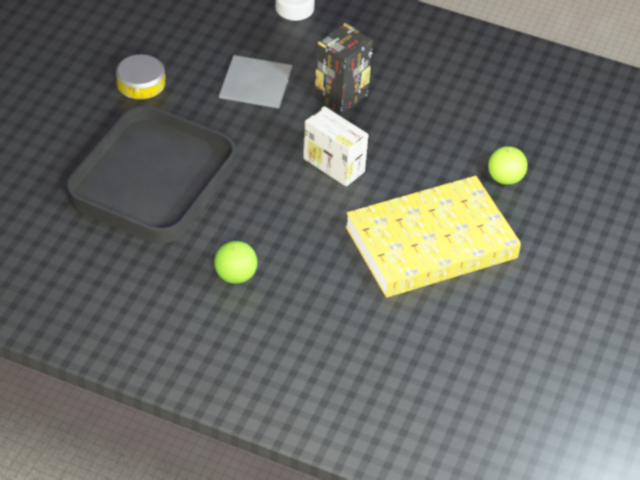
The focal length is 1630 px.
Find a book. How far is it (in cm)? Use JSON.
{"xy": [432, 236], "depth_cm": 262.2}
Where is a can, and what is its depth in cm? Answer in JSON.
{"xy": [140, 76], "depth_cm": 284.2}
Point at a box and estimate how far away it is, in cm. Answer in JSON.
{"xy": [335, 146], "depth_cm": 269.1}
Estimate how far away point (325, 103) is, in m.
2.864
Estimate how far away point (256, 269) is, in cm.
260.5
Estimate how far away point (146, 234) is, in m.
2.626
